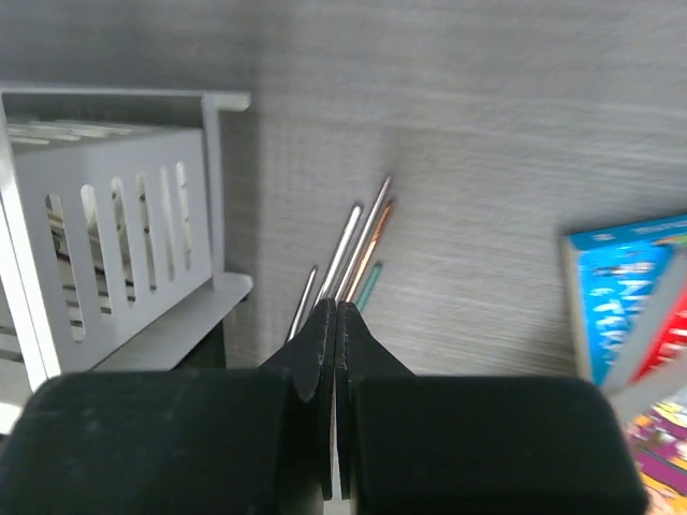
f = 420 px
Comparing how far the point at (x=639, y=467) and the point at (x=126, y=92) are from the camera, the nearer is the point at (x=639, y=467).
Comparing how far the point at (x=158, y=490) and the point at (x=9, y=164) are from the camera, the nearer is the point at (x=158, y=490).
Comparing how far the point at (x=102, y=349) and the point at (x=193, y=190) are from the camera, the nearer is the point at (x=102, y=349).
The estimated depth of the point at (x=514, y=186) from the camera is 0.197 m.
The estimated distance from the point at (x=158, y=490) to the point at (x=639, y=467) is 0.204 m.
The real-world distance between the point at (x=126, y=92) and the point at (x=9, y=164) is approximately 0.135 m.
